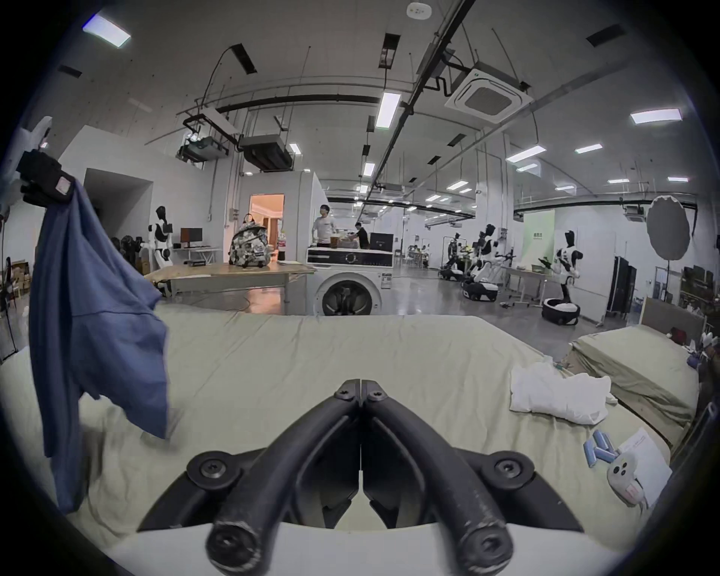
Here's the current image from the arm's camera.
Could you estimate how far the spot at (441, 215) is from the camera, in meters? The camera is 7.41 meters from the spot at (441, 215).
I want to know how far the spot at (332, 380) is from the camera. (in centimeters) I'd say 47 centimeters.
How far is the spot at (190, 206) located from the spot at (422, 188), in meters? Around 8.05 meters.
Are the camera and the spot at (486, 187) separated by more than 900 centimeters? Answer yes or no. No
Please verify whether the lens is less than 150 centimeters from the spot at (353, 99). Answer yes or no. No
